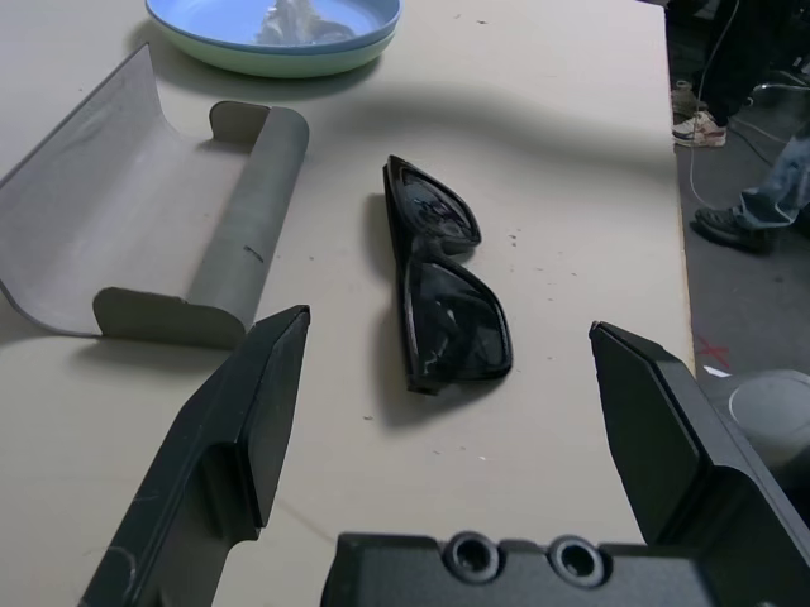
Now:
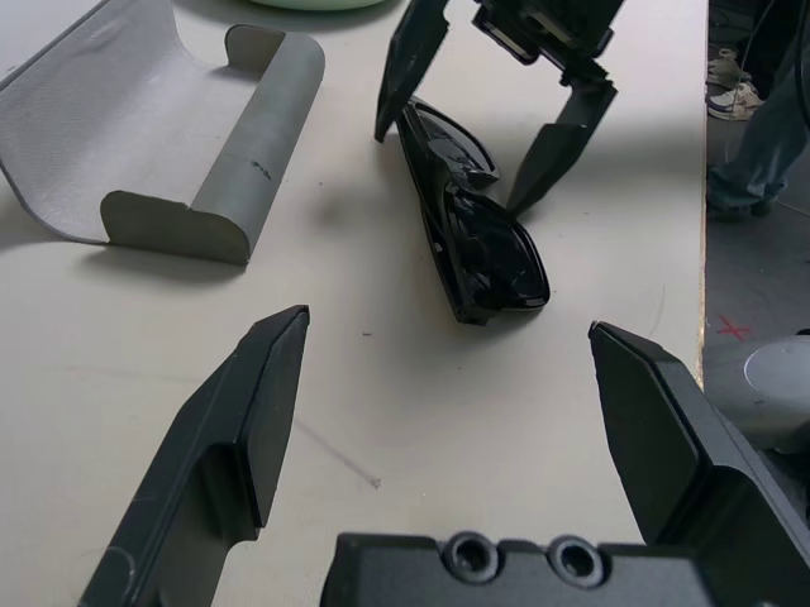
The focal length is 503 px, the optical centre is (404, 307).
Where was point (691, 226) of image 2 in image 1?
[673, 281]
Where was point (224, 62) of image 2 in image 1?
[209, 136]
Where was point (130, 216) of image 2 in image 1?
[125, 311]
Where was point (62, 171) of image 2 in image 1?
[52, 264]
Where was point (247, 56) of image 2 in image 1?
[232, 128]
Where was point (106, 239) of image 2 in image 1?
[99, 332]
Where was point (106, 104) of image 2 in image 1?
[95, 191]
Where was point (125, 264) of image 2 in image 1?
[119, 357]
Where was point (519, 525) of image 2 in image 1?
out of view
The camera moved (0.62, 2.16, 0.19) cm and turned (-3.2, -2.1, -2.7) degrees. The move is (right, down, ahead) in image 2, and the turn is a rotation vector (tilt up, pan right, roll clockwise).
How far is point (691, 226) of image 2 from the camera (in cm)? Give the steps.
In image 1: (673, 281)
Lens distortion: small
With the camera's turn undone = (673, 281) rotated by (3.2, 2.1, 2.7) degrees = (700, 265)
Shift in y = 265 - 226 = 39 px
Pixels from centre = 265 - 307 = -42 px
Depth = (focal length × move down - pixels from centre × move ahead) / shift = (503 × 2.16 - (-42) × 0.19) / 39 = (1086.48 - (-7.98)) / 39 = 1094.46 / 39 = 28.1 cm
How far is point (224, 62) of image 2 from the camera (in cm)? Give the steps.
In image 1: (209, 136)
Lens distortion: small
With the camera's turn undone = (209, 136) rotated by (3.2, 2.1, 2.7) degrees = (235, 98)
Shift in y = 98 - 62 = 36 px
Pixels from centre = 98 - 307 = -209 px
Depth = (focal length × move down - pixels from centre × move ahead) / shift = (503 × 2.16 - (-209) × 0.19) / 36 = (1086.48 - (-39.71)) / 36 = 1126.19 / 36 = 31.3 cm
